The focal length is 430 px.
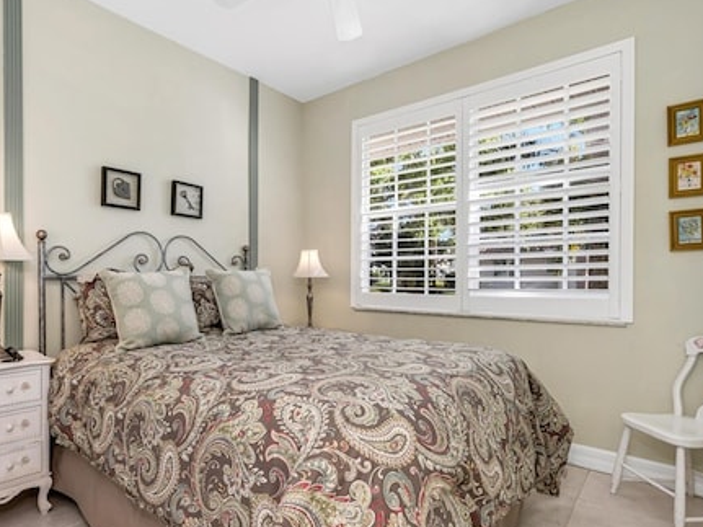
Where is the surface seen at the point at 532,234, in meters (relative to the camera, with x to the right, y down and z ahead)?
(1.13, -0.18, 2.86)

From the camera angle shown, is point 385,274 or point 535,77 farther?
point 385,274

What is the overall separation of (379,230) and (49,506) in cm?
282

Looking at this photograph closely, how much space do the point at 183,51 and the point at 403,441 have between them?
10.3 ft

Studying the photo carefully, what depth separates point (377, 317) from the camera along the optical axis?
3576 millimetres

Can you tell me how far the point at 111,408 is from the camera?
1.58 metres

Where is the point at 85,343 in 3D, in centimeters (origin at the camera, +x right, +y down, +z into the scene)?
(-141, 42, 211)

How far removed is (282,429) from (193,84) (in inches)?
114

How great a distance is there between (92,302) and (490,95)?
2.84m

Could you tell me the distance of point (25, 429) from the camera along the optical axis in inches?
69.6

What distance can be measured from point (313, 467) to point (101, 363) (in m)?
1.30

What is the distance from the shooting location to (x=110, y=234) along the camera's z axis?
2.59 metres

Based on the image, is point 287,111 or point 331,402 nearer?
point 331,402

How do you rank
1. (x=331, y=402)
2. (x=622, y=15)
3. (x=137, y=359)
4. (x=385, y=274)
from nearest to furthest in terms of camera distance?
1. (x=331, y=402)
2. (x=137, y=359)
3. (x=622, y=15)
4. (x=385, y=274)

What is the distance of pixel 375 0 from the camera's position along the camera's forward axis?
8.81 ft

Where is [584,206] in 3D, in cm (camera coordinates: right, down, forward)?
(136, -33, 271)

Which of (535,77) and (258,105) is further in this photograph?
(258,105)

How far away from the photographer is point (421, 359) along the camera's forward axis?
175cm

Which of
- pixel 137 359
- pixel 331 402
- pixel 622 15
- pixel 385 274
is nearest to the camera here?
pixel 331 402

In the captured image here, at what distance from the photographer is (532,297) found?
2.85m

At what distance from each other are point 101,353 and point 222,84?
92.9 inches

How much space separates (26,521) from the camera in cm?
178

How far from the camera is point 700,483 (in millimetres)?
2363
